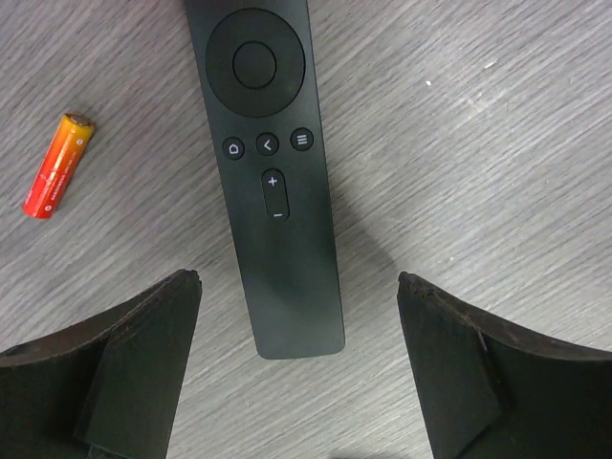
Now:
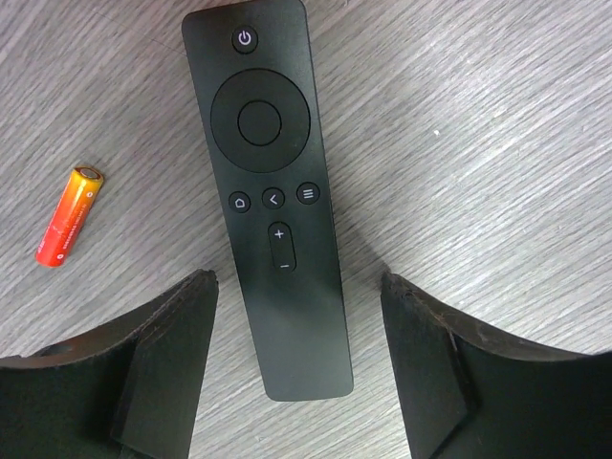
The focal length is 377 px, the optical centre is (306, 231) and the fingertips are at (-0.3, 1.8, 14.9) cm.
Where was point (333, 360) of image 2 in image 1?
[325, 318]
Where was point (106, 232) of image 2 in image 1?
[96, 185]
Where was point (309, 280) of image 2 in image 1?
[302, 231]
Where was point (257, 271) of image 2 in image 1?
[250, 221]
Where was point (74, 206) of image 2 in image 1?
[63, 153]
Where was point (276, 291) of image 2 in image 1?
[269, 242]
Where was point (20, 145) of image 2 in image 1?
[8, 92]
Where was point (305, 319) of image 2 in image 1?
[297, 273]
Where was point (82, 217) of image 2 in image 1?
[72, 166]
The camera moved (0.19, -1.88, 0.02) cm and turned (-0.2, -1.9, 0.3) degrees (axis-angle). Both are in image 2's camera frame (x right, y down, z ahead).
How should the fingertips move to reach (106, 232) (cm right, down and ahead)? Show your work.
Same point in image 1: (96, 185)
Lens distortion: small
With the camera's turn undone = (96, 185) rotated by (0.2, 1.9, -0.3) degrees = (112, 186)
Shift in y = 186 - 232 = -46 px
Pixels from centre = 186 - 231 = -45 px
Depth = (focal length × move down - pixels from centre × move ahead) / shift = (377 × (-1.88) - (-45) × 0.02) / (-46) = (-708.76 - (-0.9)) / (-46) = -707.86 / (-46) = 15.4 cm
Right of the camera = (x - centre x) × depth / focal length = (106 - 306) × 15.4 / 377 = -8.2 cm
Down from the camera = (y - centre y) × depth / focal length = (232 - 231) × 15.4 / 377 = 0.0 cm
From the fingertips = (right, down, depth) - fingertips = (-8.2, 0.0, 15.4) - (-0.3, 1.8, 14.9) = (-7.9, -1.8, 0.5) cm
Between the fingers? no
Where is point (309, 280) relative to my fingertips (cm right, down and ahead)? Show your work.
Same point in image 1: (302, 231)
Lens distortion: small
With the camera's turn undone = (302, 231) rotated by (0.2, 1.9, -0.3) degrees = (314, 230)
Shift in y = 230 - 280 = -50 px
Pixels from centre = 230 - 231 = -1 px
Depth = (focal length × move down - pixels from centre × move ahead) / shift = (377 × (-1.88) - (-1) × 0.02) / (-50) = (-708.76 - (-0.02)) / (-50) = -708.74 / (-50) = 14.2 cm
Right of the camera = (x - centre x) × depth / focal length = (309 - 306) × 14.2 / 377 = 0.1 cm
Down from the camera = (y - centre y) × depth / focal length = (280 - 231) × 14.2 / 377 = 1.8 cm
From the fingertips = (right, down, depth) - fingertips = (0.1, 1.8, 14.2) - (-0.3, 1.8, 14.9) = (0.4, 0.0, -0.7) cm
Between the fingers? yes
